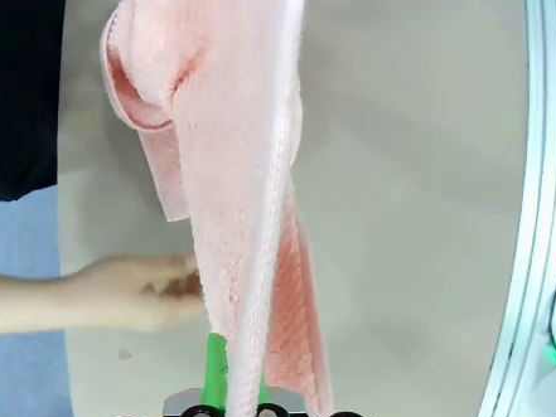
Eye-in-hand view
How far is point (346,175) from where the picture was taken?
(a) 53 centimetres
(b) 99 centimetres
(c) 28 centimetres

(a) 53 centimetres

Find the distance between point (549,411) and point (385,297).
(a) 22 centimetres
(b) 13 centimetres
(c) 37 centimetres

(c) 37 centimetres

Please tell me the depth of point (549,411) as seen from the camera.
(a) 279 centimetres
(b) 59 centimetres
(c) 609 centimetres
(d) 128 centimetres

(b) 59 centimetres

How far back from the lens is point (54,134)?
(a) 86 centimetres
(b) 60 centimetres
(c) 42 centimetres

(b) 60 centimetres

